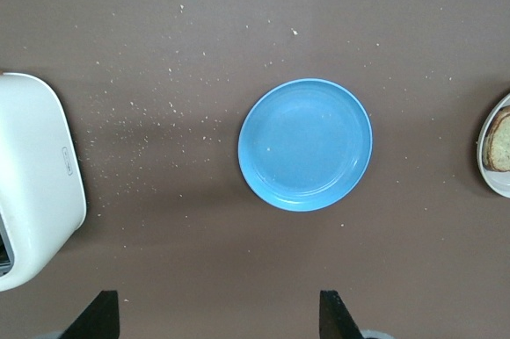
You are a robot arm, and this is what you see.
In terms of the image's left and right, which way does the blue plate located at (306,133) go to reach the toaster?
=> left
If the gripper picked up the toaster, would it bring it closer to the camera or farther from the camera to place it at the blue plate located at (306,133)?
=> farther
